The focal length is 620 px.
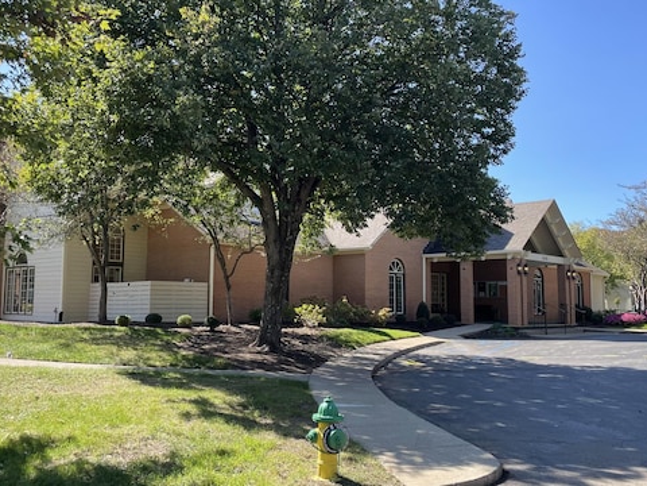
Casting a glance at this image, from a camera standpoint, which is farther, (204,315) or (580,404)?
(204,315)

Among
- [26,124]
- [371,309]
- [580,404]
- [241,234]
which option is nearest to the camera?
[26,124]

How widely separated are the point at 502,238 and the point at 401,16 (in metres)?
20.1

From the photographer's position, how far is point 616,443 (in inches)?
324

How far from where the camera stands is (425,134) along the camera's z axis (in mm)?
13502

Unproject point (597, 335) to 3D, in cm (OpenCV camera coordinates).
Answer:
(1270, 427, 2867)

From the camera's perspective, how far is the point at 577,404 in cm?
1101

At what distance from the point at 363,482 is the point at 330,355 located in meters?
10.5

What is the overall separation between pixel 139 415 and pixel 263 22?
8.62 metres

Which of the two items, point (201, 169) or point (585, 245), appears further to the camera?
point (585, 245)

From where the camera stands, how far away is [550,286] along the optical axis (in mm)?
35339

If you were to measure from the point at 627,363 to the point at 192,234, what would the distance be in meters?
16.8

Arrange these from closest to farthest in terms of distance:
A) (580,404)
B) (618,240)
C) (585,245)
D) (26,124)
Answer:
(26,124), (580,404), (618,240), (585,245)

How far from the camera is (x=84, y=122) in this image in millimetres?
12338

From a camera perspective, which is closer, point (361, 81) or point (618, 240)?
point (361, 81)

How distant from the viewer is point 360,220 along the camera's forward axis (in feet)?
45.9

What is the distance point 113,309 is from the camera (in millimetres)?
23995

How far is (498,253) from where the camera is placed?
2968 cm

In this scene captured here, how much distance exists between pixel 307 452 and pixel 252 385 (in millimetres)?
4133

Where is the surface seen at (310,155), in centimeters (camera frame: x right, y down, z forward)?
(-25, -168, 1196)

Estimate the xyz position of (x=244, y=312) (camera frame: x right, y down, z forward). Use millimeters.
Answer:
(-3241, 2850, 25361)

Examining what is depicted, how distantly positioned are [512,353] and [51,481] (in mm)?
16780

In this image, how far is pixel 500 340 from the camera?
81.3 feet
